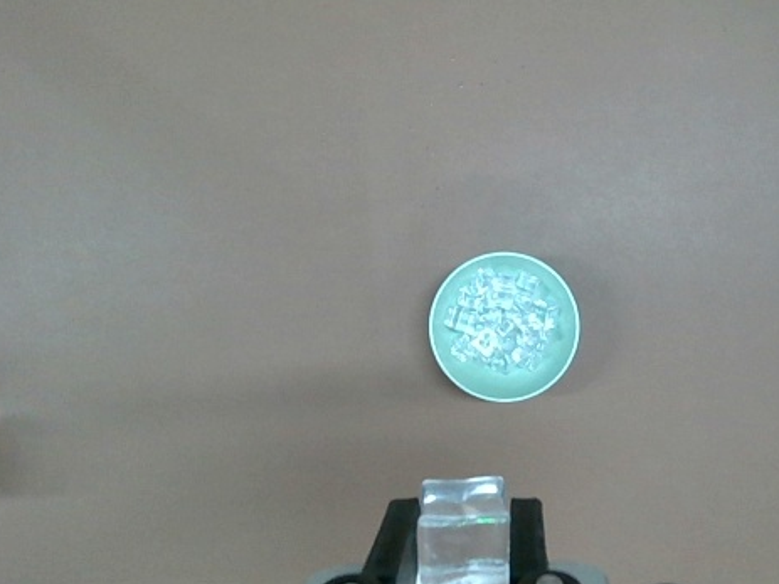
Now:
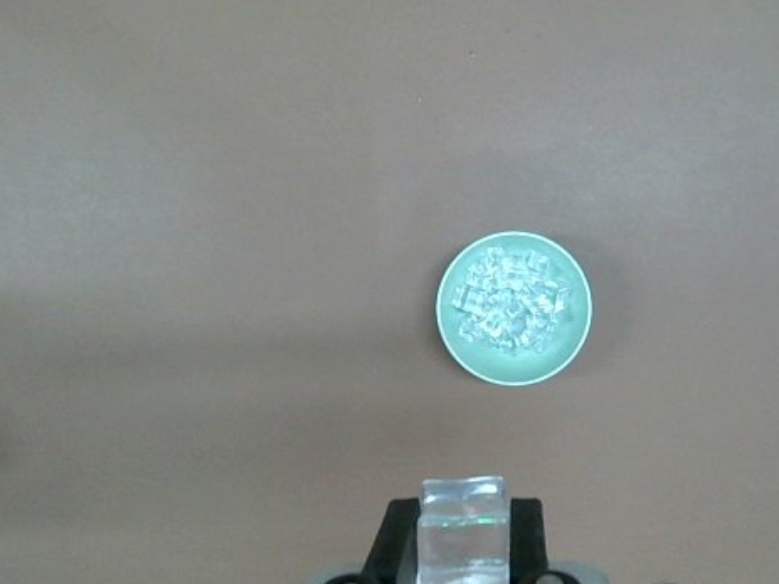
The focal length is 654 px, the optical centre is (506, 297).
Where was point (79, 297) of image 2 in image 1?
[86, 324]
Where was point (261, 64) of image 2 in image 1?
[261, 100]
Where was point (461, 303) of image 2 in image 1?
[453, 323]
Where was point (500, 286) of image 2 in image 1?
[491, 306]
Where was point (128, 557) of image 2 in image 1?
[131, 581]
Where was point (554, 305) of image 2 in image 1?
[543, 323]
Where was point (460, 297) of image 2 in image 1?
[452, 317]
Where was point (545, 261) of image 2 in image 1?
[534, 281]
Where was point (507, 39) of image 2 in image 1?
[493, 71]
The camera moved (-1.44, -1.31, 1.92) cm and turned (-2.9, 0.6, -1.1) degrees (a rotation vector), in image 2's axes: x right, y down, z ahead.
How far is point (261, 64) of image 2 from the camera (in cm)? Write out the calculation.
Same point in image 1: (261, 100)
Lens distortion: small
With the camera's turn undone = (261, 100) rotated by (2.9, -0.6, 1.1) degrees = (253, 58)
Parallax in x = 253 - 261 = -8 px, too small to triangulate
Depth by eye ≈ 59.6 cm
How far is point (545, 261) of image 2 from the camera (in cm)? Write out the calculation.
Same point in image 1: (534, 281)
Lens distortion: small
With the camera's turn undone = (534, 281) rotated by (2.9, -0.6, 1.1) degrees = (528, 248)
Parallax in x = 528 - 545 = -17 px
Pixels from centre = 528 - 506 = 22 px
Depth = (focal length × move right - pixels from centre × move ahead) / parallax = (654 × (-1.44) - 22 × 1.92) / (-17) = (-941.76 - 42.24) / (-17) = -984 / (-17) = 57.9 cm
